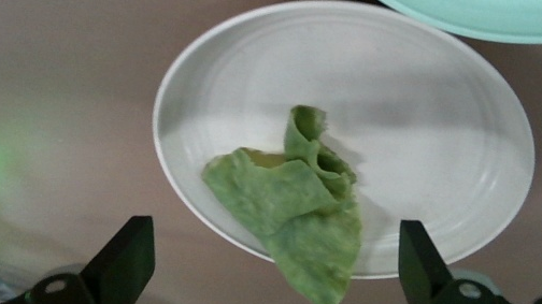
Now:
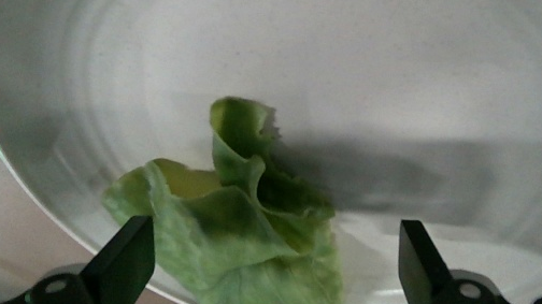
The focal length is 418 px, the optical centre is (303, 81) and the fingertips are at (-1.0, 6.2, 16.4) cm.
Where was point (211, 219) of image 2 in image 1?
[282, 182]
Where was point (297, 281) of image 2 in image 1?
[333, 225]
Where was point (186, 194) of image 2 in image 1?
[267, 166]
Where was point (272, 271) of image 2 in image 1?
[316, 219]
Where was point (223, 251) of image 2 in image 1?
[288, 203]
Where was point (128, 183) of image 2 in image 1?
[221, 163]
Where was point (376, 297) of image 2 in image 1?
[381, 238]
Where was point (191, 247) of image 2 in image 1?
[264, 205]
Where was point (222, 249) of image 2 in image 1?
[287, 202]
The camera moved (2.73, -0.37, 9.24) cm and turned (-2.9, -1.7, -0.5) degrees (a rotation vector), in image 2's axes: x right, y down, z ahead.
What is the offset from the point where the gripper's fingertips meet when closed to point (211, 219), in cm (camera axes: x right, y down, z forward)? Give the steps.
In image 1: (282, 182)
Lens distortion: small
Corrected for the turn = (282, 182) rotated by (2.9, 1.7, 0.5) degrees = (294, 160)
Disparity in x = 294 − 211 = 83 px
Pixels from centre = 294 − 303 = -9 px
Depth = (focal length × move right − pixels from centre × move ahead) ÷ disparity = (418 × 2.73 − (-9) × 9.24) ÷ 83 = (1141.14 − (-83.16)) ÷ 83 = 1224.3 ÷ 83 = 14.8 cm
Right of the camera = (x − centre x) × depth ÷ focal length = (211 − 303) × 14.8 ÷ 418 = -3.3 cm
Down from the camera = (y − centre y) × depth ÷ focal length = (219 − 81) × 14.8 ÷ 418 = 4.9 cm
From the fingertips = (right, down, depth) − fingertips = (-3.3, 4.9, 14.8) − (-1.0, 6.2, 16.4) = (-2.3, -1.3, -1.6) cm
Between the fingers? maybe
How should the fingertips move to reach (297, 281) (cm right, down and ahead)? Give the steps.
In image 1: (333, 225)
Lens distortion: small
Corrected for the turn = (333, 225) rotated by (2.9, 1.7, 0.5) degrees = (344, 202)
Disparity in y = 202 − 281 = -79 px
Pixels from centre = 202 − 81 = 121 px
Depth = (focal length × move down − pixels from centre × move ahead) ÷ disparity = (418 × (-0.37) − 121 × 9.24) ÷ (-79) = (-154.66 − 1118.04) ÷ (-79) = -1272.7 ÷ (-79) = 16.1 cm
Right of the camera = (x − centre x) × depth ÷ focal length = (297 − 303) × 16.1 ÷ 418 = -0.2 cm
Down from the camera = (y − centre y) × depth ÷ focal length = (281 − 81) × 16.1 ÷ 418 = 7.7 cm
From the fingertips = (right, down, depth) − fingertips = (-0.2, 7.7, 16.1) − (-1.0, 6.2, 16.4) = (0.8, 1.5, -0.3) cm
Between the fingers? maybe
